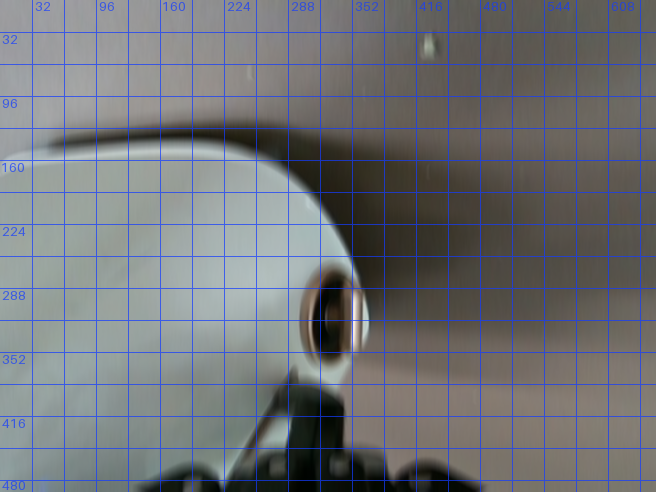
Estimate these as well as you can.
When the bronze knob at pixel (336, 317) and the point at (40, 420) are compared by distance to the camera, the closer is the point at (40, 420).
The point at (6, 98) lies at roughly 26.7 cm from the camera.
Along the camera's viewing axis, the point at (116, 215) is 17.0 cm out.
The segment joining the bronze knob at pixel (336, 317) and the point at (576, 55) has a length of 12.0 cm.
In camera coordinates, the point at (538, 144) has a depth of 15.4 cm.
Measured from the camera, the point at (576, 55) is 13.3 cm away.
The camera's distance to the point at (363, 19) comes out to 15.3 cm.
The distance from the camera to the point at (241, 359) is 15.4 cm.
